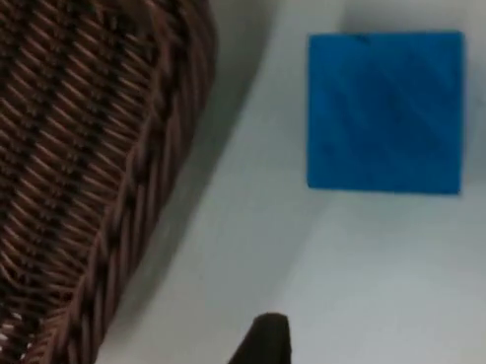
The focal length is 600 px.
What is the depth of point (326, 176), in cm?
19.2
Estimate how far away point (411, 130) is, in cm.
18.6
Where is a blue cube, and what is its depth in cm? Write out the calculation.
Pixel: (386, 133)
Edge pixels: (384, 191), (387, 34)
Size in the image = sqrt((387 - 384)^2 + (191 - 34)^2) = 157 px
Actual size: about 4.8 cm
Distance from the camera = focal length * actual size / size in the image = 600 * 4.8 / 157 = 18.3 cm
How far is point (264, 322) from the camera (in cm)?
11.0
